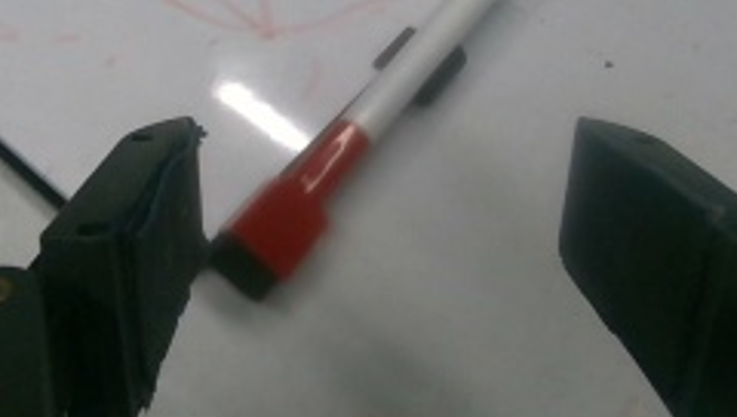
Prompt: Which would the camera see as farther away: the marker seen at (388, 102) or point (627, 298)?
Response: The marker seen at (388, 102).

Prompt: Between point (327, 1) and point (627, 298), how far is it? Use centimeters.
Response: 13 centimeters.

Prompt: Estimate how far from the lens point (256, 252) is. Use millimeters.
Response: 143 millimeters.

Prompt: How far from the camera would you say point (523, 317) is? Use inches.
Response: 6 inches.

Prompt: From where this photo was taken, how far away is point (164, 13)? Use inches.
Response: 7 inches.

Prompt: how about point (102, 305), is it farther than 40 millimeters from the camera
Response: Yes.

